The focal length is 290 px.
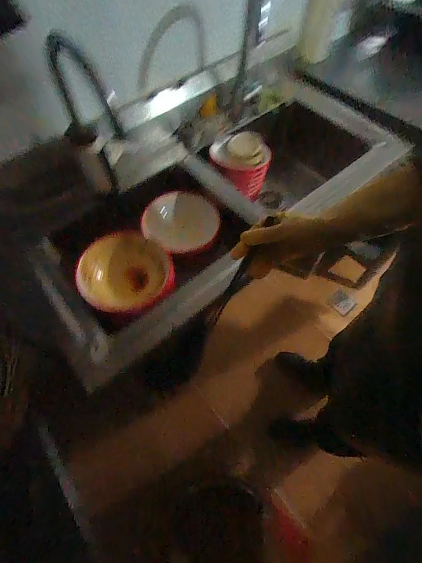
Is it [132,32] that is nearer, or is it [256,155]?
[132,32]

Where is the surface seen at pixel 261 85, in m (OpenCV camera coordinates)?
(0.148, -0.578, 0.867)

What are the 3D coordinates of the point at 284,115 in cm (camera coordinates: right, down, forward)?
(23.4, -52.5, 93.1)

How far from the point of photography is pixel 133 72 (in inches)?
26.06

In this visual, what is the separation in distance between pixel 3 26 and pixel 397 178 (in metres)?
0.889

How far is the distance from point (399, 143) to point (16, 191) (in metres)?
0.973

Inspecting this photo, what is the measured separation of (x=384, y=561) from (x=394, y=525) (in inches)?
4.03

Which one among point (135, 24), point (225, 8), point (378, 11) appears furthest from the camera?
point (378, 11)

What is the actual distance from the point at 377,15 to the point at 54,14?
126.5cm

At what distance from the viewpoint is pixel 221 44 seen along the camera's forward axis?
28.97 inches

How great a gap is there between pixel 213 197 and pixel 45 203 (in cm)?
43.9

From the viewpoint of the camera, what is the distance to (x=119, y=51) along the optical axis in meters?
0.594

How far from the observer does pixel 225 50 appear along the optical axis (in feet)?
2.547

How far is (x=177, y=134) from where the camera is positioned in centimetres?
82.5

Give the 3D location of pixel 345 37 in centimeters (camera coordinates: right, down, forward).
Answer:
(48.5, -88.4, 106.2)

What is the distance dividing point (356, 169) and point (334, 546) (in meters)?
1.085

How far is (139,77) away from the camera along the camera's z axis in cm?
69.0

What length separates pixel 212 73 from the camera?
0.819 meters

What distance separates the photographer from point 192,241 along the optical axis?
87.1 cm

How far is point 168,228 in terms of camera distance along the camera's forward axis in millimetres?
811

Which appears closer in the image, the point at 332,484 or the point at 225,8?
the point at 225,8

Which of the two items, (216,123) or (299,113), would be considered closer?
(216,123)

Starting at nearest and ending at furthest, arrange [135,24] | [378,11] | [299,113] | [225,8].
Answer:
1. [135,24]
2. [225,8]
3. [299,113]
4. [378,11]
